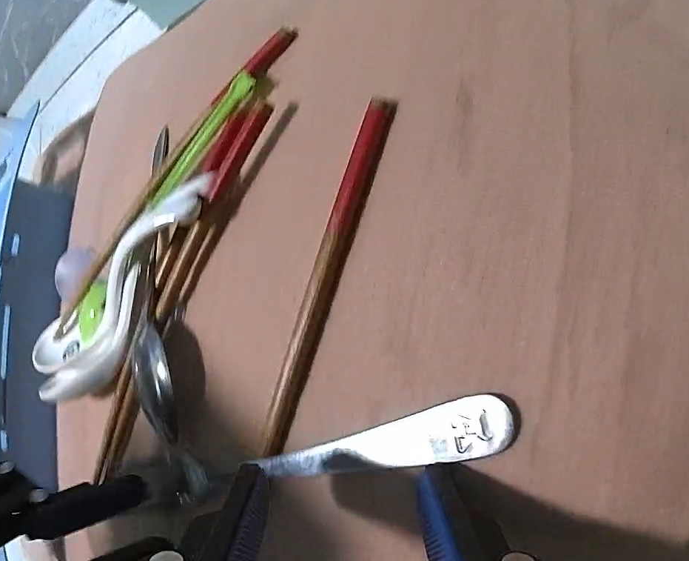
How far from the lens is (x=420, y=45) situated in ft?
0.468

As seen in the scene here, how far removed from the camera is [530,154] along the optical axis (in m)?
0.116

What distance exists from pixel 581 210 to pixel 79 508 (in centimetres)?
20.3

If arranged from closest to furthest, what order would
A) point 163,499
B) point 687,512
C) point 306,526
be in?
1. point 687,512
2. point 306,526
3. point 163,499

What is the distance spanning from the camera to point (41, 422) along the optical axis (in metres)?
0.278

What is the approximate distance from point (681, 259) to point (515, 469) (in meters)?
0.068

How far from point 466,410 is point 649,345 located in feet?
0.164

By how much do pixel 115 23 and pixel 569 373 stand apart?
0.549m

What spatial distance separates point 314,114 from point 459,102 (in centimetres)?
5.7

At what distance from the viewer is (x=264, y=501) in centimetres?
10.8

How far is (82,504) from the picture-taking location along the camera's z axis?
146 millimetres

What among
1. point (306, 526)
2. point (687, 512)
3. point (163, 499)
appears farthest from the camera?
point (163, 499)

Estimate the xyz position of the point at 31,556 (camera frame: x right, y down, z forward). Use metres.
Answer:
(-0.330, 0.268, 0.325)

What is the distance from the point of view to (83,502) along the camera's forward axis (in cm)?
14.6

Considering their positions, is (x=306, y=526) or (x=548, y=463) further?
(x=306, y=526)

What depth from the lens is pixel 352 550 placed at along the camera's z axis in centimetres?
12.4

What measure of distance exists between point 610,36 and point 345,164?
0.319 feet

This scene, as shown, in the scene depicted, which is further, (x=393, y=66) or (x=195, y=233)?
(x=195, y=233)

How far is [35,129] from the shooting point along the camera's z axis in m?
0.560

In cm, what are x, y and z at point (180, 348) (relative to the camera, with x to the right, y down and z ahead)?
(-7.1, 2.8, 18.7)

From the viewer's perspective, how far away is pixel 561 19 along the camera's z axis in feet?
0.377

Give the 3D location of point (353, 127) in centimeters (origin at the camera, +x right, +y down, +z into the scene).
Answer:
(0.3, -5.3, 15.2)
